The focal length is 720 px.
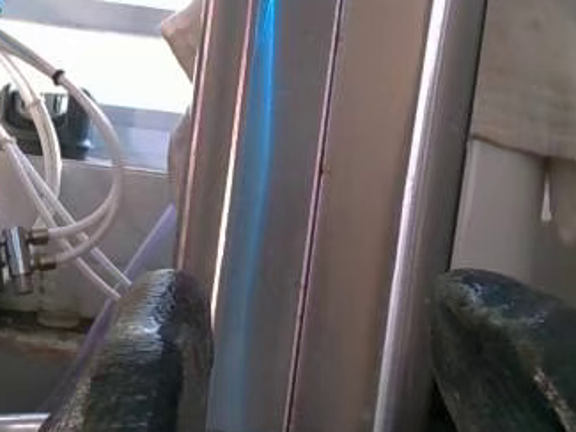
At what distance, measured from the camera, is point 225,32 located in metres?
0.28

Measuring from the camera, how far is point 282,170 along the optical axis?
26.8 centimetres

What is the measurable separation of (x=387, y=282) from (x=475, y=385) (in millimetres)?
182

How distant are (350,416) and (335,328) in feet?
0.11

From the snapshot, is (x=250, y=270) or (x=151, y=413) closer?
(x=151, y=413)

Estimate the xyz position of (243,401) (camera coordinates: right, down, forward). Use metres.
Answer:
(-0.017, 0.071, 0.269)

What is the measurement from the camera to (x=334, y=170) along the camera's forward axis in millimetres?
266

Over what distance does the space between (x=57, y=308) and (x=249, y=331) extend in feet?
1.07

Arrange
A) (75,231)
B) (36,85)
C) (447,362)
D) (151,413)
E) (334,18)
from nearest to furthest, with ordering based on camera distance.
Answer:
(151,413) → (447,362) → (334,18) → (75,231) → (36,85)

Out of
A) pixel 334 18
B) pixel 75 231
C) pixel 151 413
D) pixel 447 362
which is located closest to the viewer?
pixel 151 413

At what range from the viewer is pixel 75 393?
0.07 m

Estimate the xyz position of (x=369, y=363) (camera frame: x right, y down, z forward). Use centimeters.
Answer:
(3.0, 5.6, 26.8)

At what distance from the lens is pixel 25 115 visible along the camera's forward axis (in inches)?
23.66

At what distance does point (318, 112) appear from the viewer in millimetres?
266

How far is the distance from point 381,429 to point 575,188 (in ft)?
0.75

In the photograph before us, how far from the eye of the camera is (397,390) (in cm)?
27.3

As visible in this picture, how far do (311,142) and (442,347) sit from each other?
17.3 cm

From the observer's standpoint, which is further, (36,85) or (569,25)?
(36,85)

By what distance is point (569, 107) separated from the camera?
1.415ft

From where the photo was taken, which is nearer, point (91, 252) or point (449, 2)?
point (449, 2)

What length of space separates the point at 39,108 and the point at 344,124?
1.288ft

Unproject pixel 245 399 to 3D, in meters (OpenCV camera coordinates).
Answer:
(-0.017, 0.070, 0.269)

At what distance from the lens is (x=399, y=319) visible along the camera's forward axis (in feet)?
0.89
